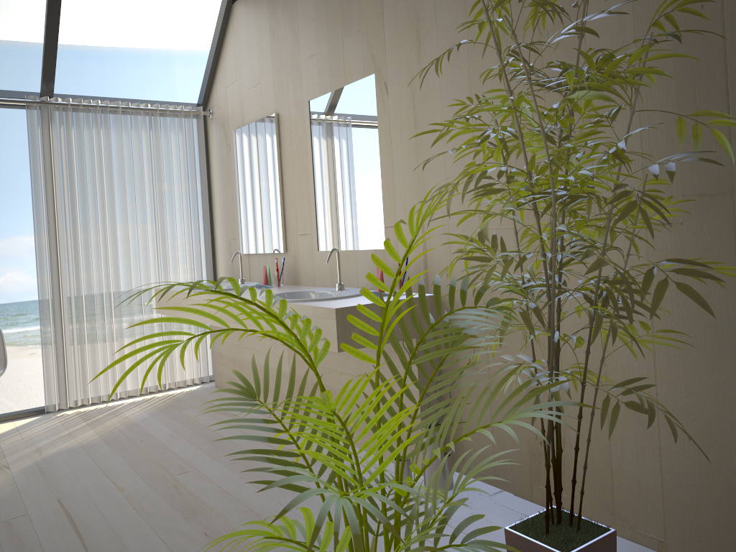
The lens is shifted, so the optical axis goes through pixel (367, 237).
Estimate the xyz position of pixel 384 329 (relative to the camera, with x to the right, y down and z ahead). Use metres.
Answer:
(0.03, 0.18, 1.22)

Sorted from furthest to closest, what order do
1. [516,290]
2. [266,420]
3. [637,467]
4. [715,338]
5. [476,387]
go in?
[476,387] > [637,467] > [715,338] > [516,290] > [266,420]

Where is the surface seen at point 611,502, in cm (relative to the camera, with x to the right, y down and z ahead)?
(82, 89, 215)

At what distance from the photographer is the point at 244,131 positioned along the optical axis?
14.2 ft

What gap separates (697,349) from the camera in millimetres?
1877

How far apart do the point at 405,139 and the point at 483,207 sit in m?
0.58

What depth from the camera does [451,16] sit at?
2.65 m

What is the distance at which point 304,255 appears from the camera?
3785 mm

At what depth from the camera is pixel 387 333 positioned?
48.2 inches

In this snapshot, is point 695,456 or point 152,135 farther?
point 152,135

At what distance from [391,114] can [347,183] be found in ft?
1.67

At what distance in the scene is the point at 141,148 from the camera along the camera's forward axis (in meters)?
4.54

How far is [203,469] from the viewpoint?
9.84ft

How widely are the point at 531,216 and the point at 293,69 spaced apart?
1.98m

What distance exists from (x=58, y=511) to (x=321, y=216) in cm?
188

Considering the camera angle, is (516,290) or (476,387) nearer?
(516,290)

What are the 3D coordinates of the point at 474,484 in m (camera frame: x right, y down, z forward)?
(0.44, 1.02, 2.63)

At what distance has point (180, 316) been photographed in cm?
407

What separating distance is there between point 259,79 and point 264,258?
3.84 feet

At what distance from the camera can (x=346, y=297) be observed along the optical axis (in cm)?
288

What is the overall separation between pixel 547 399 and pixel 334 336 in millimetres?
841

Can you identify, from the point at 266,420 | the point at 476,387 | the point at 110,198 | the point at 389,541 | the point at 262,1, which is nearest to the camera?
the point at 389,541

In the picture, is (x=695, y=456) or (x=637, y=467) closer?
(x=695, y=456)
